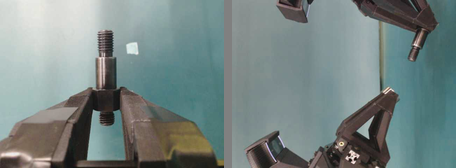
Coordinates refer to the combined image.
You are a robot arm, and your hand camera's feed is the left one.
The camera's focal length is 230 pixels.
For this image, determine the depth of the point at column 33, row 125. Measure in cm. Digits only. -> 8.6
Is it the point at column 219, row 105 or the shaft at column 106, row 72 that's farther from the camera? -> point at column 219, row 105
